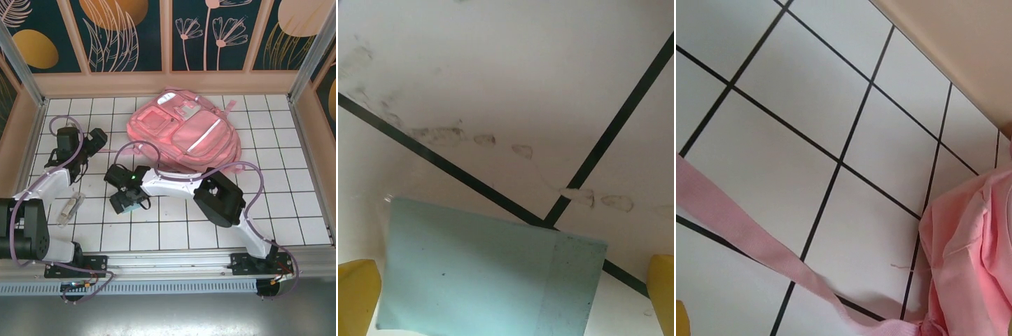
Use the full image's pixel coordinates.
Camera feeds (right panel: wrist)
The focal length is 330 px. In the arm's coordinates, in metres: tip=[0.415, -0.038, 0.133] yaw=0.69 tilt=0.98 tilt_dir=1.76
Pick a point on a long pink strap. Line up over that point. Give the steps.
Long pink strap: at (706, 206)
Spot straight below the gripper: (722, 318)
Offset right in the picture ≈ -0.019 m
Offset up in the picture ≈ 0.064 m
Picture right, in the arm's axes = (cos(yaw), sin(yaw)) = (cos(0.69), sin(0.69)) = (0.771, 0.637)
Picture up, in the arm's axes = (-sin(yaw), cos(yaw)) = (-0.637, 0.771)
Move = offset right × picture right + offset up × picture up = -0.019 × (0.771, 0.637) + 0.064 × (-0.637, 0.771) = (-0.055, 0.037) m
New position = tip + move = (0.415, -0.038) + (-0.055, 0.037) = (0.360, -0.001) m
Distance to move = √((-0.055)² + 0.037²) = 0.066 m
Lined up to begin with (within 0.02 m)? 0.066 ≥ 0.02, so no
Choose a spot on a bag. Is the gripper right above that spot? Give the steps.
Bag: at (1010, 247)
Spot straight below the gripper: (722, 318)
Offset right in the picture ≈ 0.151 m
Offset up in the picture ≈ 0.044 m
Picture right, in the arm's axes = (cos(yaw), sin(yaw)) = (cos(0.69), sin(0.69)) = (0.771, 0.637)
Picture up, in the arm's axes = (-sin(yaw), cos(yaw)) = (-0.637, 0.771)
Move = offset right × picture right + offset up × picture up = 0.151 × (0.771, 0.637) + 0.044 × (-0.637, 0.771) = (0.088, 0.130) m
New position = tip + move = (0.415, -0.038) + (0.088, 0.130) = (0.503, 0.092) m
Distance to move = √(0.088² + 0.130²) = 0.157 m
Lined up (within 0.02 m)? 0.157 ≥ 0.02, so no
